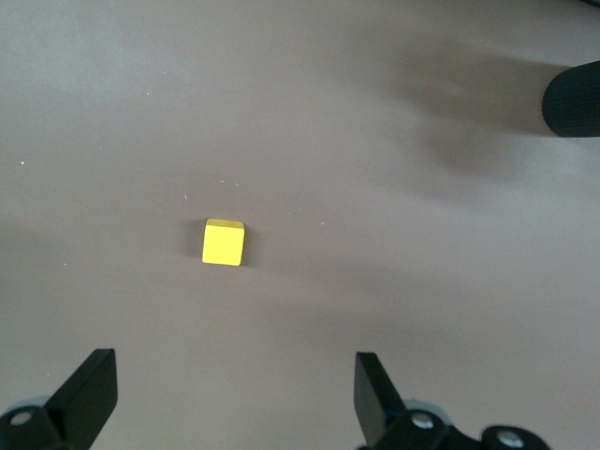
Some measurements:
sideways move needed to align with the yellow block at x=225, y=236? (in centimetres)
3.8 centimetres left

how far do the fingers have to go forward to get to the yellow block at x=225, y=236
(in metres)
about 0.359 metres

